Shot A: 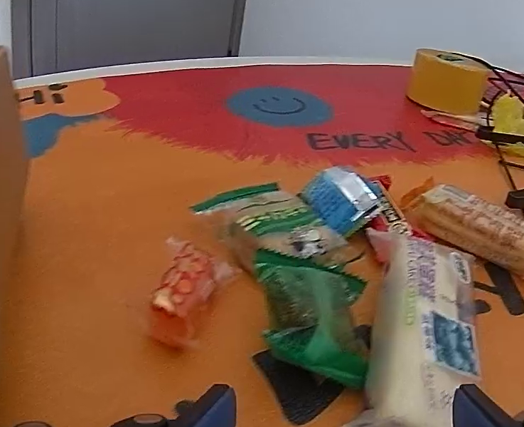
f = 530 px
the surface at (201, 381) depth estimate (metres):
0.21
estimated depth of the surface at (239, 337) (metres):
0.24
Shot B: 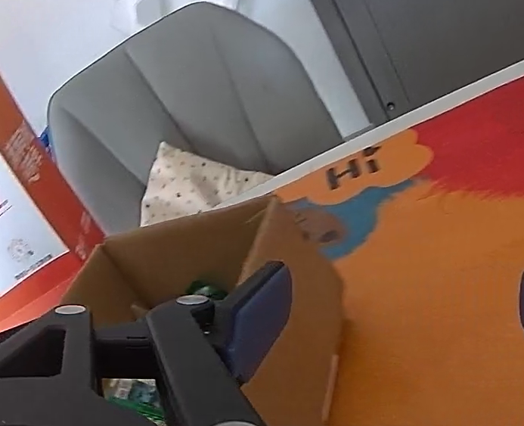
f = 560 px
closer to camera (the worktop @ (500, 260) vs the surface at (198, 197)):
worktop @ (500, 260)
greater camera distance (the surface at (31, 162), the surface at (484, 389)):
surface at (31, 162)
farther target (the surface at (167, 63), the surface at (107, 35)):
surface at (107, 35)
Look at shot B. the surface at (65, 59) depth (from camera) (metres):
1.98
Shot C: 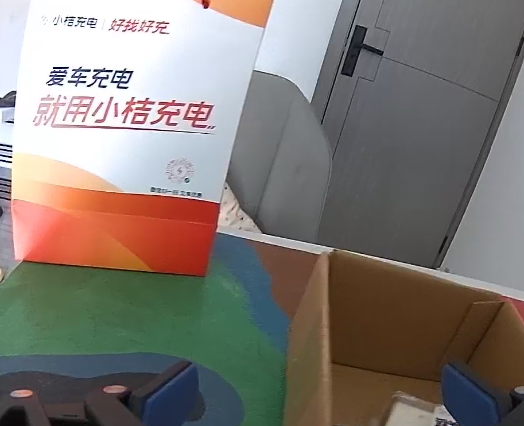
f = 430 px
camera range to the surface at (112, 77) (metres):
0.32
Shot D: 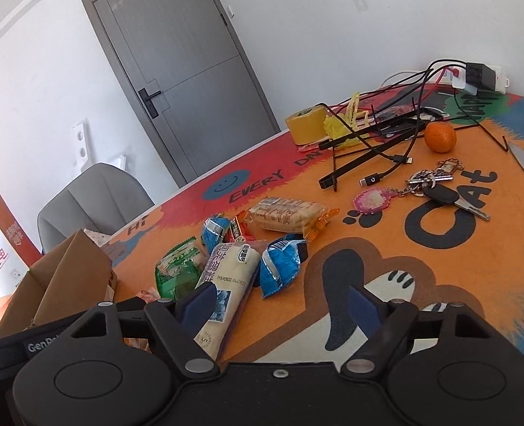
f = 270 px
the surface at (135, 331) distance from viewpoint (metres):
0.08
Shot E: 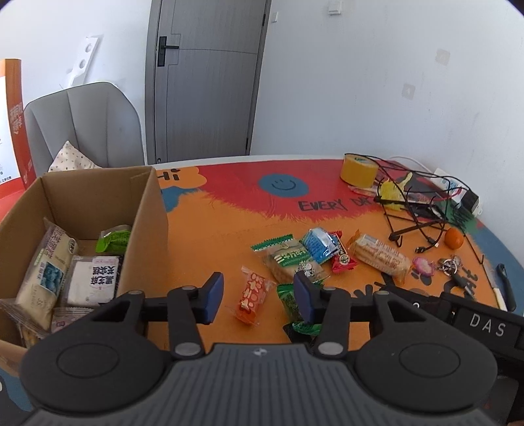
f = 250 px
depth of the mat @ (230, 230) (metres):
0.33
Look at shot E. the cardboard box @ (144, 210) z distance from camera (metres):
0.18
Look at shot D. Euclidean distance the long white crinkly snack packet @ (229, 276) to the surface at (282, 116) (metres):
1.78
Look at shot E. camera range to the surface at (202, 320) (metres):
0.10
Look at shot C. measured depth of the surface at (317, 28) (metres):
1.72
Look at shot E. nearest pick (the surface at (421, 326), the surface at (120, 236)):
surface at (421, 326)
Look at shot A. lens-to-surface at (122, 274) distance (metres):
0.27
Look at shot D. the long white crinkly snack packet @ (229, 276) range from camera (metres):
0.23
